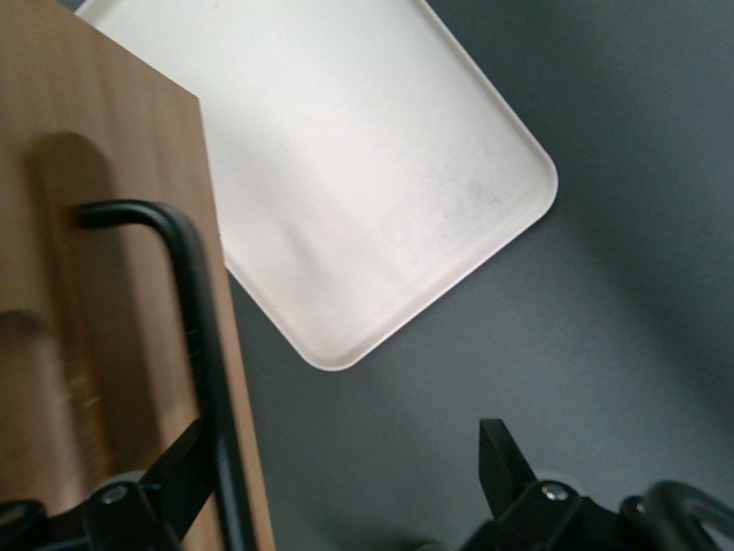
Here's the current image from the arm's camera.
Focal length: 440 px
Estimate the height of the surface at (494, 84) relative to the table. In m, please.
It's 0.000 m up.

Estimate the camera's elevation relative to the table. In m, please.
It's 0.389 m up.

